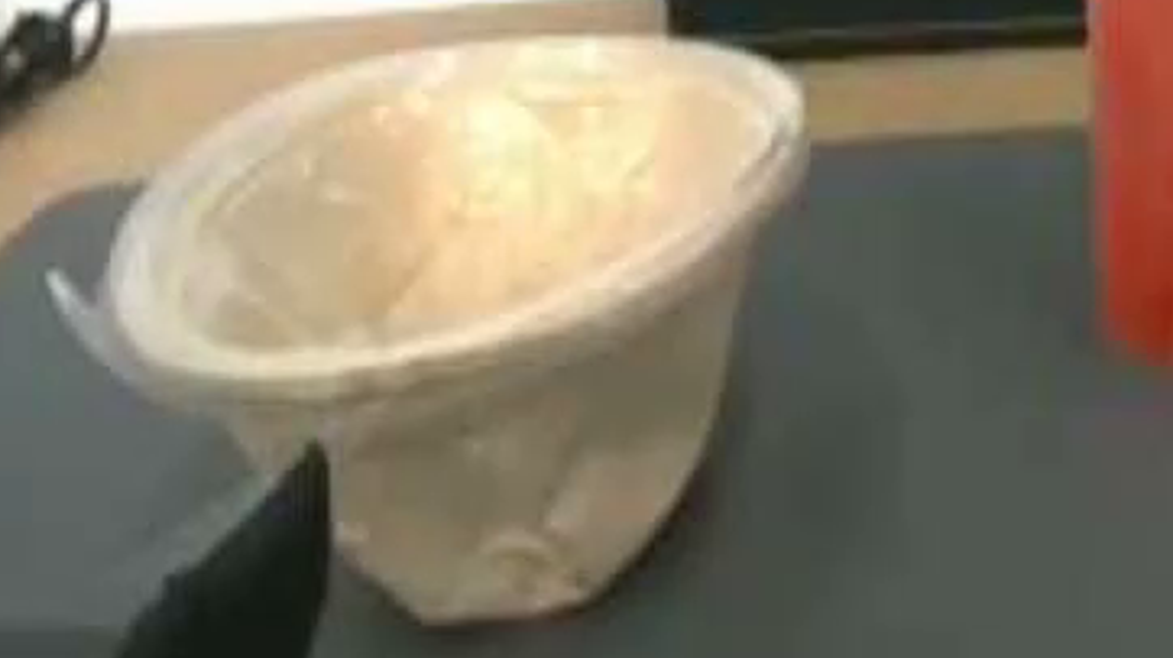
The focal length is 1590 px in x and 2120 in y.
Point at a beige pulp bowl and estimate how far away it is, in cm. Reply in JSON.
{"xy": [448, 267], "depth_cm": 41.6}
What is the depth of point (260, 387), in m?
0.274
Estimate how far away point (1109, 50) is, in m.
0.409
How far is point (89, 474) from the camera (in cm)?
42.0
